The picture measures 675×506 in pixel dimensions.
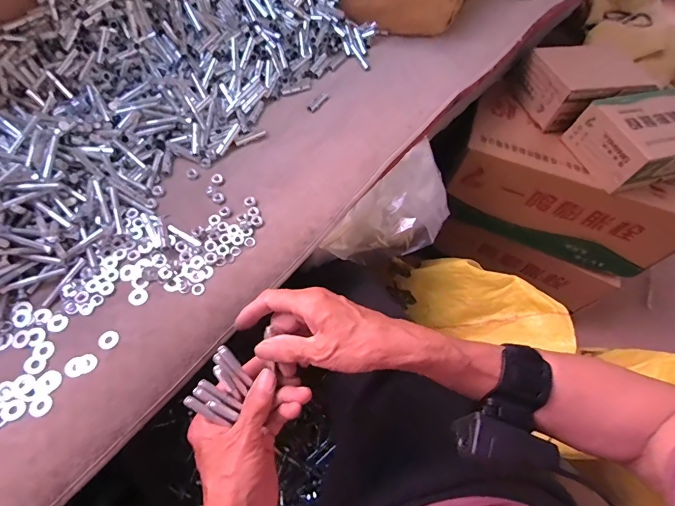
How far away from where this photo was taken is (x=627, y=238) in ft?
2.257

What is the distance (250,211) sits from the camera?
0.432m

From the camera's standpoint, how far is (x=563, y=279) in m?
0.811

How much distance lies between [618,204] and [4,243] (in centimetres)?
81.9

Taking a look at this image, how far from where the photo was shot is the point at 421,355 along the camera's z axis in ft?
0.958

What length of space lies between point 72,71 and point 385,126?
1.382ft

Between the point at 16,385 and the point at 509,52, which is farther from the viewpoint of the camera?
the point at 509,52

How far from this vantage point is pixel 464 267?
1.867 ft

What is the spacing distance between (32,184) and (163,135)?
154 mm

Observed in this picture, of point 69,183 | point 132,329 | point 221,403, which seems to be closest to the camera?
point 221,403

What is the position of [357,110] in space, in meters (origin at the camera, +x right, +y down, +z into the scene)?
(0.025, -0.202, 0.541)

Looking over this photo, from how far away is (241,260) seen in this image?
15.84 inches

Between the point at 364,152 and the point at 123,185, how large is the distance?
29.5 centimetres

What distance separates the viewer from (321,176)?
0.468 m

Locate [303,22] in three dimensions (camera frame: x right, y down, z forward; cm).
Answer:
(-5.2, -33.9, 55.6)

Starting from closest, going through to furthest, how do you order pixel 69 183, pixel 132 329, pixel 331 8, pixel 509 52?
pixel 132 329, pixel 69 183, pixel 331 8, pixel 509 52

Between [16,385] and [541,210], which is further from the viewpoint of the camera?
[541,210]

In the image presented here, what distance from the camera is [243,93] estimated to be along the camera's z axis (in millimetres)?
501

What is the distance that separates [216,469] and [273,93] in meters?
0.457

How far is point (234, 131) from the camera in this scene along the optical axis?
1.563ft

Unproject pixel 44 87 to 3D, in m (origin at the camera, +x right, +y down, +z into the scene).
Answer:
(-0.379, -0.214, 0.456)

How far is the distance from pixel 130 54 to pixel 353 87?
307 mm

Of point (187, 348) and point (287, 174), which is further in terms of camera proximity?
point (287, 174)
